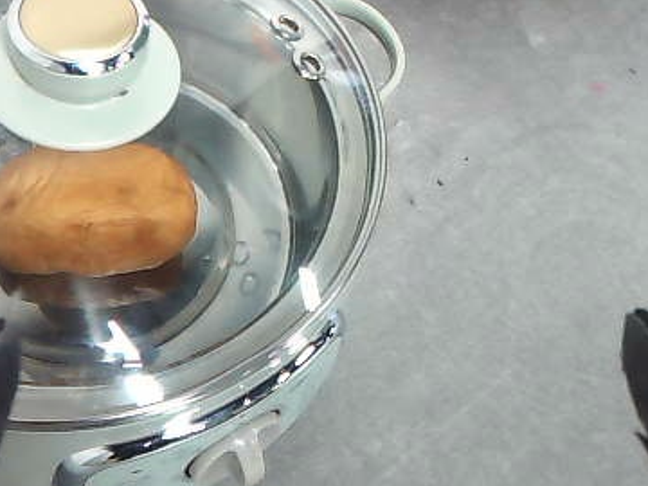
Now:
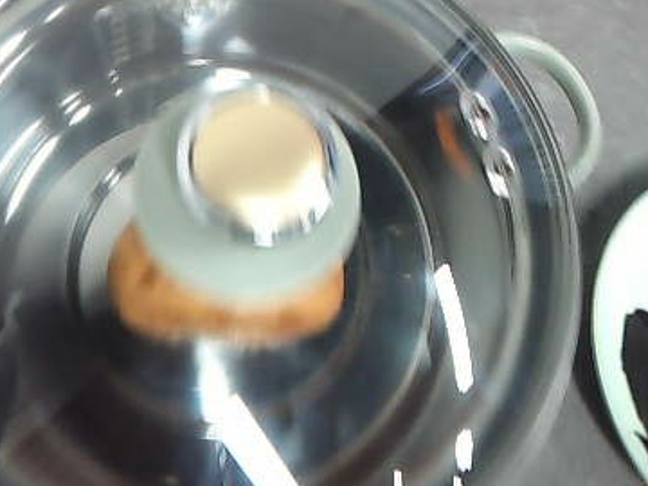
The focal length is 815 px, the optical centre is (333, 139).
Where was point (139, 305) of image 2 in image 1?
[6, 227]
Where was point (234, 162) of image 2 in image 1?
[60, 21]
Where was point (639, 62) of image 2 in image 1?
[468, 61]
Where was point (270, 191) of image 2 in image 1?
[92, 40]
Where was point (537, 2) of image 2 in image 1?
hidden
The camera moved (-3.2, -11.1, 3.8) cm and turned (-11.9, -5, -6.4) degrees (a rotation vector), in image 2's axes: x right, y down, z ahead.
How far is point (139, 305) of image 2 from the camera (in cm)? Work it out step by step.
Match in image 1: (6, 227)
Lens distortion: small
Corrected for the turn = (6, 227) rotated by (11.9, 5, 6.4) degrees = (87, 25)
Parallax in y = 25 - 305 = -280 px
Pixels from centre = 25 - 139 = -114 px
Depth = (focal length * move down - pixels from centre * move ahead) / parallax = (815 * (-11.1) - (-114) * 3.8) / (-280) = (-9046.5 - (-433.2)) / (-280) = -8613.3 / (-280) = 30.8 cm
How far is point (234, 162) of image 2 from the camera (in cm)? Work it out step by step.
Match in image 1: (60, 21)
Lens distortion: small
Corrected for the turn = (60, 21) rotated by (11.9, 5, 6.4) degrees = (149, -182)
Parallax in y = -182 - 162 = -344 px
Pixels from centre = -182 - 139 = -321 px
Depth = (focal length * move down - pixels from centre * move ahead) / parallax = (815 * (-11.1) - (-321) * 3.8) / (-344) = (-9046.5 - (-1219.8)) / (-344) = -7826.7 / (-344) = 22.8 cm
